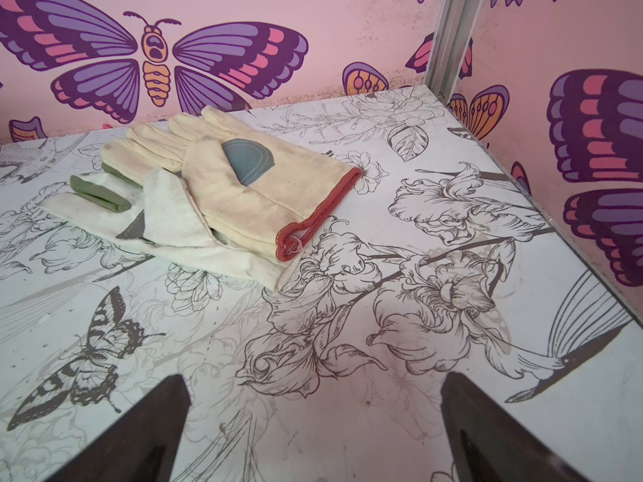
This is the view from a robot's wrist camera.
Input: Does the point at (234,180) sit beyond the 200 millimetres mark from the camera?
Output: Yes.
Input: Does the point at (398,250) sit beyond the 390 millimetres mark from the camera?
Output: No.
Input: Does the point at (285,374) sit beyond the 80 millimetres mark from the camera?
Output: Yes.
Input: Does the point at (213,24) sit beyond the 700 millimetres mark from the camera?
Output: No.
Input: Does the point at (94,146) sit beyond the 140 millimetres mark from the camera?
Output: Yes.
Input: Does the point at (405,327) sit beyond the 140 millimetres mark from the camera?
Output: Yes.
